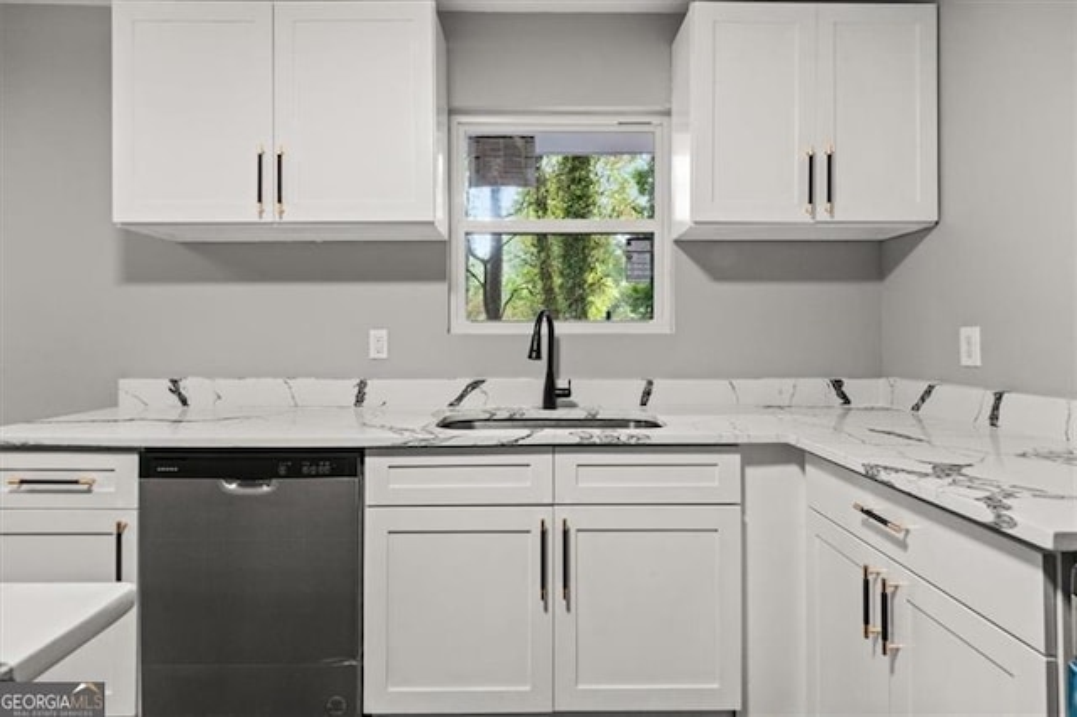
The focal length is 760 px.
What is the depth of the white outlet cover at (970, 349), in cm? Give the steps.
Endpoints: (969, 326), (970, 367)
Physical span ≈ 12.1 cm
Apparent span = √((970 − 969)² + (367 − 326)²) = 41 px
Distance = focal length × physical span ÷ apparent span = 760 × 12.1 ÷ 41 = 224.3 cm
